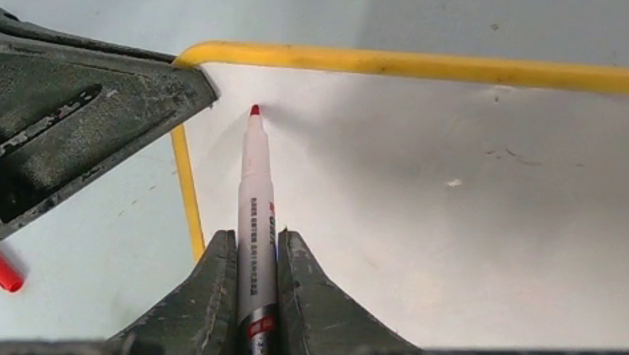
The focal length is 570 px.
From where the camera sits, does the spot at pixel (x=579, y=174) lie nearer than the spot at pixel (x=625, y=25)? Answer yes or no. yes
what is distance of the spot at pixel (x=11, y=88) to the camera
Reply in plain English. The camera is separated from the spot at pixel (x=11, y=88) by 17.2 cm.
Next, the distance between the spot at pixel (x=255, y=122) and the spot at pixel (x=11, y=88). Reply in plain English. The estimated distance from the spot at pixel (x=11, y=88) to the spot at pixel (x=255, y=122) is 7.8 cm.
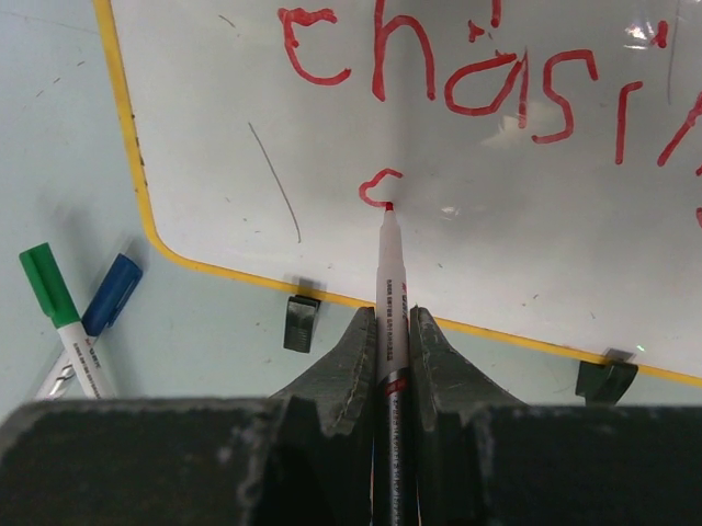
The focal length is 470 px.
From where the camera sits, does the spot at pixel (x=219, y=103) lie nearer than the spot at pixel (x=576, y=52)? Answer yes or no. no
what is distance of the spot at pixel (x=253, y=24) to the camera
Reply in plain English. The camera is separated from the spot at pixel (x=253, y=24) by 14.9 cm.
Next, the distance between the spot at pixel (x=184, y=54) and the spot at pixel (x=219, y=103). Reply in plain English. The estimated distance from the spot at pixel (x=219, y=103) to the spot at pixel (x=184, y=54) is 1.8 cm.
